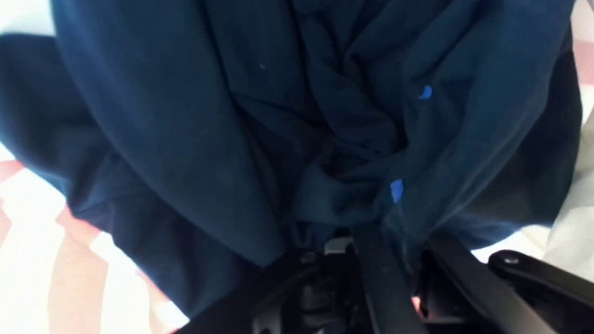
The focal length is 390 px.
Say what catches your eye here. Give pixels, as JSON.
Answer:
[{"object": "blue shirt", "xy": [267, 90]}]

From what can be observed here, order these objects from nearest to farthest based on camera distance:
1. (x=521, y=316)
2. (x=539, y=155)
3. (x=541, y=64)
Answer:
1. (x=521, y=316)
2. (x=541, y=64)
3. (x=539, y=155)

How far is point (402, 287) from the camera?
0.318ft

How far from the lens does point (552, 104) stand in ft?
0.52

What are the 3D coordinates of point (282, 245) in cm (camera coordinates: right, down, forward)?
(-0.6, 3.1, 15.3)

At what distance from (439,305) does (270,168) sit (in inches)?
3.10

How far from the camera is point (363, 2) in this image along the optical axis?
14.3 cm

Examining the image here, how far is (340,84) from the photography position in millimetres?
146

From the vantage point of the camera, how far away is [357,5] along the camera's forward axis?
0.467 feet

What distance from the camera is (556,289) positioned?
104 millimetres

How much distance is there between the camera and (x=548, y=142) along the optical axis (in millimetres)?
162

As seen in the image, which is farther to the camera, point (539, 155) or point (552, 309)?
point (539, 155)

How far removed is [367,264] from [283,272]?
24 millimetres

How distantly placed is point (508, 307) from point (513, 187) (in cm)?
8.9

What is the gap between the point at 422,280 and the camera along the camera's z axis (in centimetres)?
13.7

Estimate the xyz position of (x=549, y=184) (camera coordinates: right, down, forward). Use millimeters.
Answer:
(110, 8, 166)

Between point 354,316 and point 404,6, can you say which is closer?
point 354,316

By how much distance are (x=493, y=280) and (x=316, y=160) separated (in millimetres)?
77
